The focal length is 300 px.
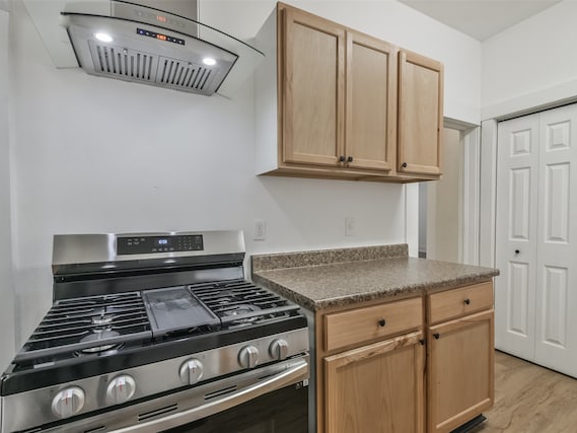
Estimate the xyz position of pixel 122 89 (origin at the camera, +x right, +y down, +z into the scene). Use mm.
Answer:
(-758, -578, 1350)

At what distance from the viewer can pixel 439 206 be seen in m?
3.63

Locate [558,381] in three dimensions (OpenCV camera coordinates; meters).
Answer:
(1.93, 1.18, 2.15)

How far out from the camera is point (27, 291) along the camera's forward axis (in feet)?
3.91

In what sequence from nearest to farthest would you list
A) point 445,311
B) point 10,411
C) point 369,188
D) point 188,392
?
point 10,411
point 188,392
point 445,311
point 369,188

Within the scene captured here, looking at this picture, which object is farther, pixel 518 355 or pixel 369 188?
pixel 518 355

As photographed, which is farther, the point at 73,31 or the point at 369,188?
the point at 369,188

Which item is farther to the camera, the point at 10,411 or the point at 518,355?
the point at 518,355

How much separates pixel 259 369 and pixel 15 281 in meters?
1.01

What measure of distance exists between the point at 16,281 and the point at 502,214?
3222 mm

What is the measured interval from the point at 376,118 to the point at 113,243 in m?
1.45

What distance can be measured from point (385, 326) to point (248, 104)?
1303 mm

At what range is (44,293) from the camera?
1221 mm

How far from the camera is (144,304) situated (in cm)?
108

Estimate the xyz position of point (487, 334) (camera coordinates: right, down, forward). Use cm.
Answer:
(108, 64, 163)

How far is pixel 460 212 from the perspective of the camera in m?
2.78

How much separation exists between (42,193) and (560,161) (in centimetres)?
319

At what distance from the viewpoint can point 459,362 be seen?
59.3 inches

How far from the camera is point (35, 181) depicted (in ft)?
3.98

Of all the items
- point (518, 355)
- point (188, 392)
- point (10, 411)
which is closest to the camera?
point (10, 411)

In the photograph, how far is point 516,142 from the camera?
2468 mm

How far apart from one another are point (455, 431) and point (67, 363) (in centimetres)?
186

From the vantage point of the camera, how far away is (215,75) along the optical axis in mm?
1309
